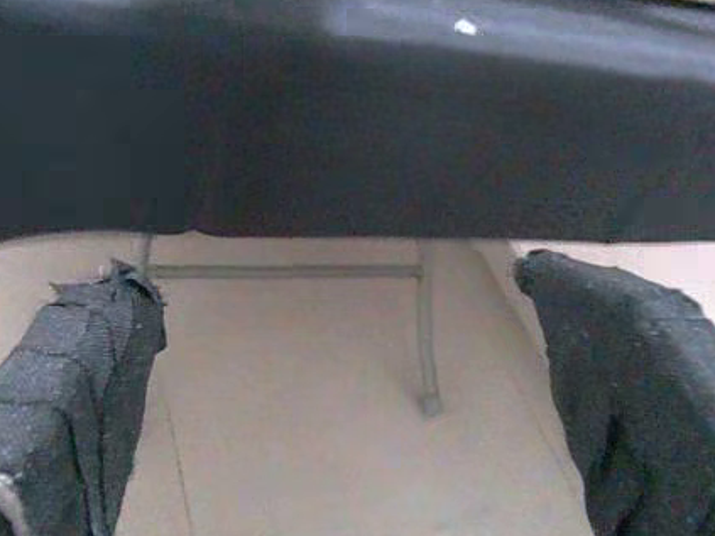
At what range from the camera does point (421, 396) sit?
3.233ft

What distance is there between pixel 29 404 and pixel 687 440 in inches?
2.53

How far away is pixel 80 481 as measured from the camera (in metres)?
0.073

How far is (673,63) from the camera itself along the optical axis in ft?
1.161

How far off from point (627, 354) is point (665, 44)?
0.328 m

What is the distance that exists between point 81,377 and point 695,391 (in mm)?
62

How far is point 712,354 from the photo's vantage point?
0.076 metres

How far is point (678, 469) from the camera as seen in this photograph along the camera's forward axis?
7.3cm

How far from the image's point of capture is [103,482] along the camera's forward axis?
0.079 metres

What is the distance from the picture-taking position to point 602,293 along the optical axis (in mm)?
89

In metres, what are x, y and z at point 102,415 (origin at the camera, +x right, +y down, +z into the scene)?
(-0.028, 0.016, 0.076)

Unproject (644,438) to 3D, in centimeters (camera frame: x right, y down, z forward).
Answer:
(3.0, 1.8, 7.8)

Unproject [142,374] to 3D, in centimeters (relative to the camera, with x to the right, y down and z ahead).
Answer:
(-2.9, 1.4, 9.2)

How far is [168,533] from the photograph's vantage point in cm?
78.0

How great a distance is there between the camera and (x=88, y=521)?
2.98 inches

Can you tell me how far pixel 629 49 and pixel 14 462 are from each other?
13.65 inches
